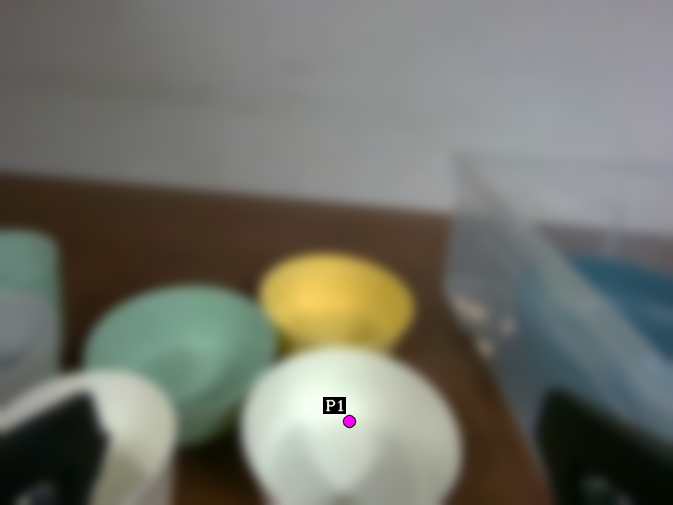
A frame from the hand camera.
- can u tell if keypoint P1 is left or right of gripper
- right
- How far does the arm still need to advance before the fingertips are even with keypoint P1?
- 15 centimetres
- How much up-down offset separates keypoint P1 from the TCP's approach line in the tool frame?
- down by 16 centimetres
